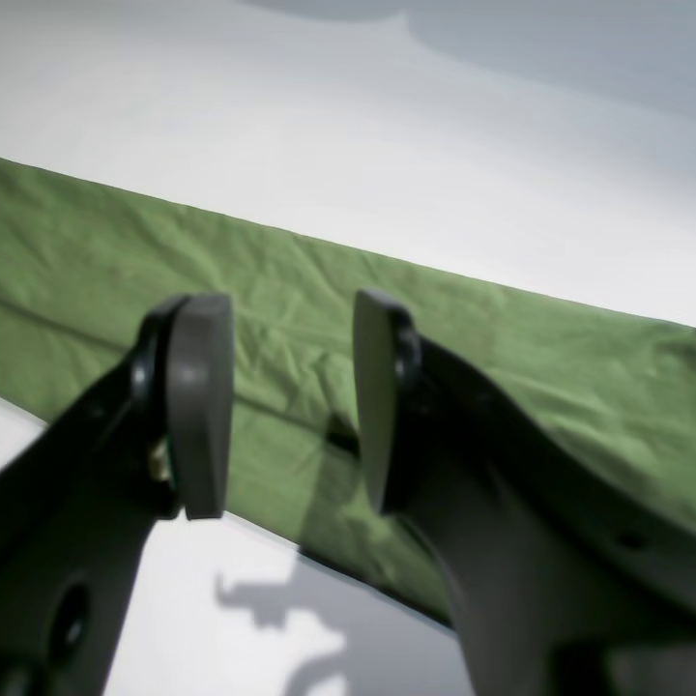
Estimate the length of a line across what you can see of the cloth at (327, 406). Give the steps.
Physical span ≈ 18.7 cm
Endpoints: (296, 542), (364, 252)
Span in pixels = √((364 - 296)² + (542 - 252)²) = 298 px
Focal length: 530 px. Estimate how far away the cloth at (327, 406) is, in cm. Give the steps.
Depth = focal length × physical span / span in pixels = 530 × 18.7 / 298 = 33.3 cm
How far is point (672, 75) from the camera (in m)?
0.410
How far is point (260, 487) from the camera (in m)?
0.296
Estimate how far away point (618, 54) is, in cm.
42.1
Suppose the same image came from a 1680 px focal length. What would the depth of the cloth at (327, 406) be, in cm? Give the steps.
Depth = focal length × physical span / span in pixels = 1680 × 18.7 / 298 = 105.4 cm
